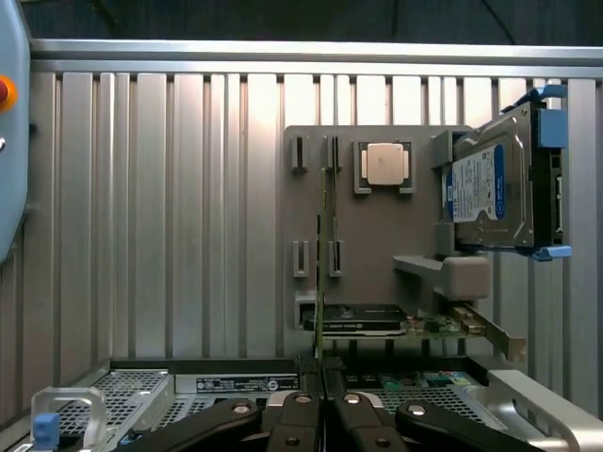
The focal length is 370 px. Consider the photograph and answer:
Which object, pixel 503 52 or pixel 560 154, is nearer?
pixel 560 154

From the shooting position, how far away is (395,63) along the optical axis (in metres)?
0.408

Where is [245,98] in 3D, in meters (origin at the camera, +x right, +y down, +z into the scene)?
(-0.060, -0.144, 0.405)

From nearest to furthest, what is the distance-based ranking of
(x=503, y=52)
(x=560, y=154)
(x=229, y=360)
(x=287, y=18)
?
(x=560, y=154) < (x=229, y=360) < (x=503, y=52) < (x=287, y=18)

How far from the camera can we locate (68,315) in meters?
0.392

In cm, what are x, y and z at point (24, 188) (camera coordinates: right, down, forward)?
(-27.6, -4.1, 36.5)

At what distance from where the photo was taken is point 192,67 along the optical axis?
40.0cm

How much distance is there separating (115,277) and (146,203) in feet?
0.280

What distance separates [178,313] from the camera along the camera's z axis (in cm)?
39.5

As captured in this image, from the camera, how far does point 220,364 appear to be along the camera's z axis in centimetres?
38.3

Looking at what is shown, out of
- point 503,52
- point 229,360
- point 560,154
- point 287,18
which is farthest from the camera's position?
point 287,18

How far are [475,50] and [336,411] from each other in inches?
17.28

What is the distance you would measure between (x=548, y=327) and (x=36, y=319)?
0.559m

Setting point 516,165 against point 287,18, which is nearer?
point 516,165

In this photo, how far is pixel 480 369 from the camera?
14.24 inches

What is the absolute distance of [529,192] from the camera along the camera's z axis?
0.828 ft

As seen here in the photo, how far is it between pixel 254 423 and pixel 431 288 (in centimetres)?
33.8

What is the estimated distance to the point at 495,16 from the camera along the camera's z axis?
1311 mm

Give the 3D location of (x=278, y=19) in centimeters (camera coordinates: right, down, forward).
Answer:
(-7.6, -72.4, 126.2)

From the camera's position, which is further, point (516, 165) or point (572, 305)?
point (572, 305)

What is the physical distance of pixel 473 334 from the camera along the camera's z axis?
0.321 m

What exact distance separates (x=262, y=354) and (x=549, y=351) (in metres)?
0.319

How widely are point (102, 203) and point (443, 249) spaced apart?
0.363 m
